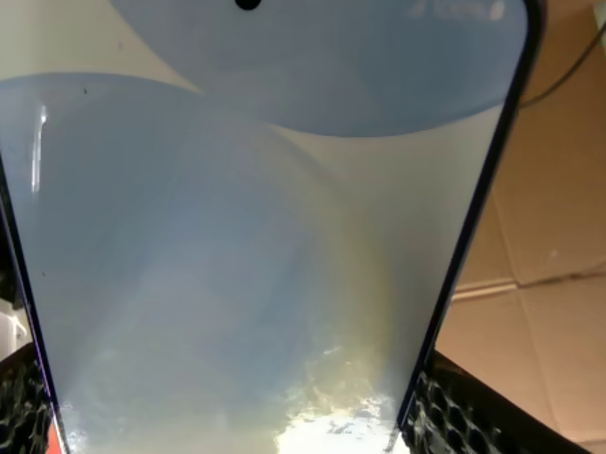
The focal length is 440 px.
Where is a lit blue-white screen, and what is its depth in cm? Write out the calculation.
Location: (243, 210)
Edge pixels: (2, 209), (481, 209)
Size in the image = 481 - 2 = 479 px
Actual size: about 7.4 cm
Distance from the camera = focal length * actual size / size in the image = 440 * 7.4 / 479 = 6.8 cm
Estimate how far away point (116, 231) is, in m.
0.069
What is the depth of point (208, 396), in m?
0.086
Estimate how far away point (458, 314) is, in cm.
84.4
